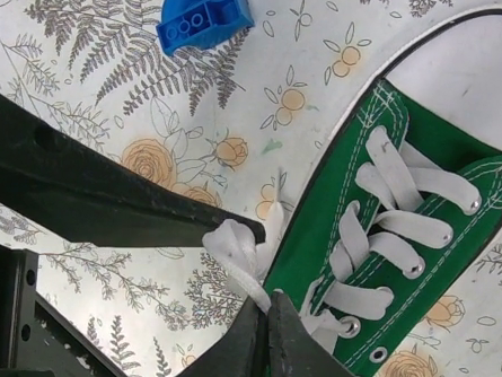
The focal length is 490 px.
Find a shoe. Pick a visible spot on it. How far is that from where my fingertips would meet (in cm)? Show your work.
Where the fingertips would meet: pixel (268, 302), depth ≈ 14.9 cm
Shoe: pixel (430, 168), depth ≈ 19.5 cm
Ahead = object depth − fingertip depth = 19.5 − 14.9 = 4.6 cm
Right of the fingertips ≈ 6.5 cm
Down from the fingertips ≈ -4.8 cm
Straight-line distance = √(ahead² + right² + down²) = √(4.6² + 6.5² + (-4.8)²) = 9.3 cm
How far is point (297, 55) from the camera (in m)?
0.259
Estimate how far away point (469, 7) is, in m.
0.230
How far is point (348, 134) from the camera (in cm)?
22.4
